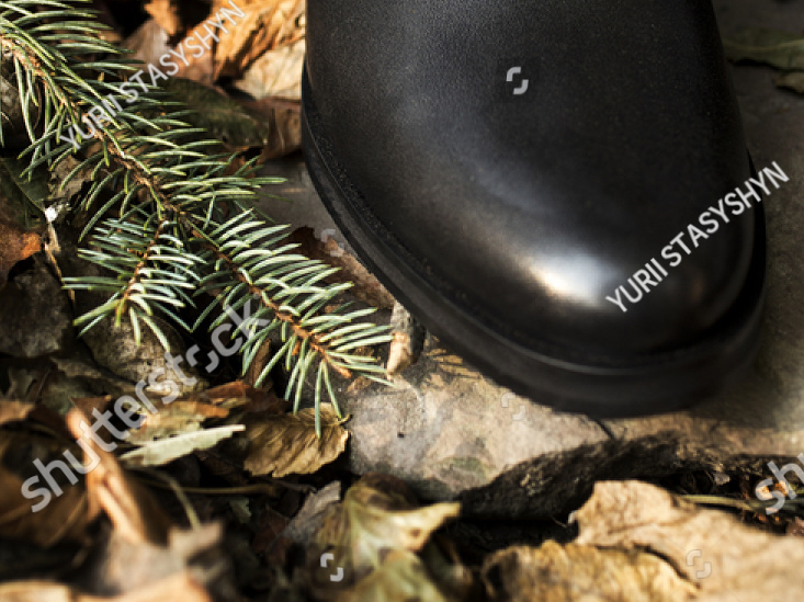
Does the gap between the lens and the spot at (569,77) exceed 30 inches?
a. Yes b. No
b
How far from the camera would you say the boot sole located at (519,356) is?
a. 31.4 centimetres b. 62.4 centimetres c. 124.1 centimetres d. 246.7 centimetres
a
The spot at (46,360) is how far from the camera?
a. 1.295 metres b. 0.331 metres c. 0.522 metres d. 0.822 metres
b
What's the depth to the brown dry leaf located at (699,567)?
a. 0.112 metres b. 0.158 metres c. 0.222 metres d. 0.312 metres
d
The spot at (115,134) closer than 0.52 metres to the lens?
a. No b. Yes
b
